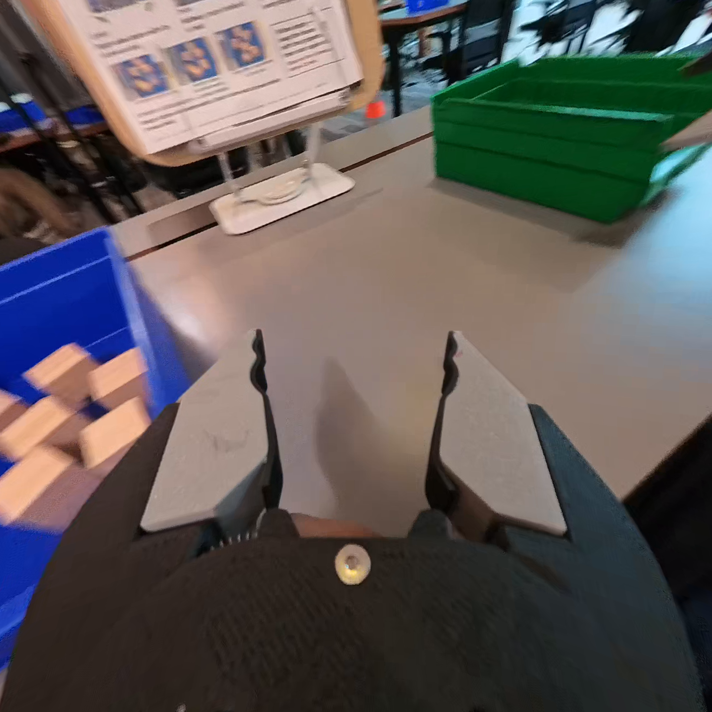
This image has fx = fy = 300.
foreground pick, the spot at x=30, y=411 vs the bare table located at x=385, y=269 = The spot at x=30, y=411.
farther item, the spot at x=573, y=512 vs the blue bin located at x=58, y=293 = The blue bin located at x=58, y=293.
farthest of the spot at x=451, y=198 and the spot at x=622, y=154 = The spot at x=451, y=198.
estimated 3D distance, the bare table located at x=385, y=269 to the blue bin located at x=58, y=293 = 34.3 centimetres.
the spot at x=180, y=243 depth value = 48.0 centimetres.
